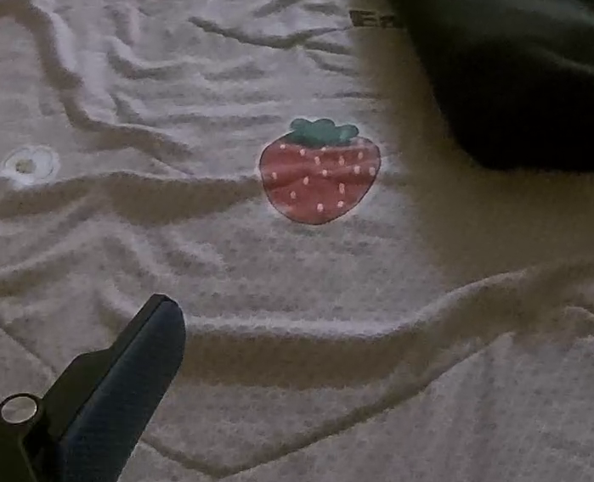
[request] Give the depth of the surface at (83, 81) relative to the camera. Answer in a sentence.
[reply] From the lens, the surface at (83, 81) is about 29.1 cm away.
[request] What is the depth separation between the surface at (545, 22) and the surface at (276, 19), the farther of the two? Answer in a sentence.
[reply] The range offset of the surface at (276, 19) beyond the surface at (545, 22) is 11.3 cm.
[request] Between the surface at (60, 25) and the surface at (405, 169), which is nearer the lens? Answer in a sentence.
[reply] Comparing the surface at (405, 169) with the surface at (60, 25), the nearer to the camera is the surface at (405, 169).
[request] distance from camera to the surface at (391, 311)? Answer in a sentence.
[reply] The distance from the camera to the surface at (391, 311) comes out to 19.4 cm.
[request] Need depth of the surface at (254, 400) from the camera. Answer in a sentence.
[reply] The depth at the surface at (254, 400) is 17.3 cm.
